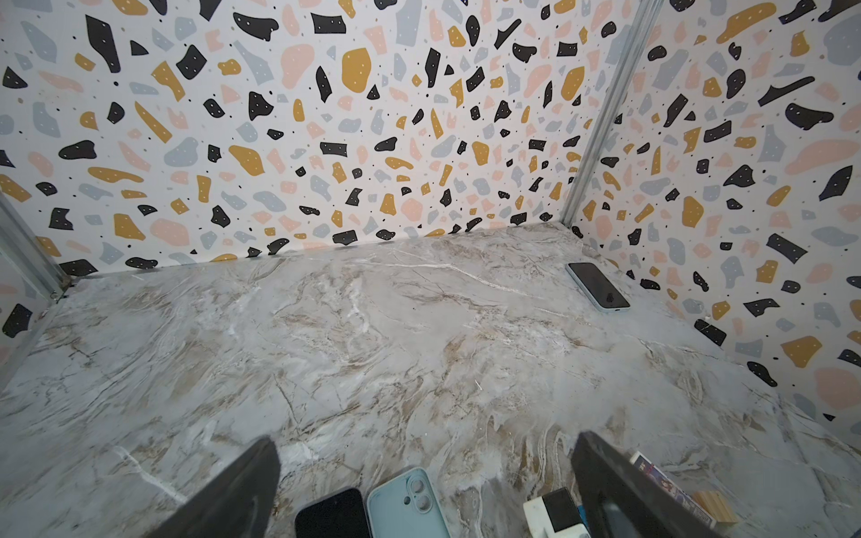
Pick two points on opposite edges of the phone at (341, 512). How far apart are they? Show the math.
Actual span ≈ 7.3 cm
Opposite edges: (298, 512), (367, 512)
Span in pixels = 367 - 298 = 69 px
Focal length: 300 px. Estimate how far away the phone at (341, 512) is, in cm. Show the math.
Distance = focal length × actual span / span in pixels = 300 × 7.3 / 69 = 31.7 cm
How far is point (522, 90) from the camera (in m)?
0.677
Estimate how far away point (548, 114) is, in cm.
73.2
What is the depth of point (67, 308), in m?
0.506
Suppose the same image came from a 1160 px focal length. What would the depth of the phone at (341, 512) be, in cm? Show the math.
Distance = focal length × actual span / span in pixels = 1160 × 7.3 / 69 = 122.7 cm
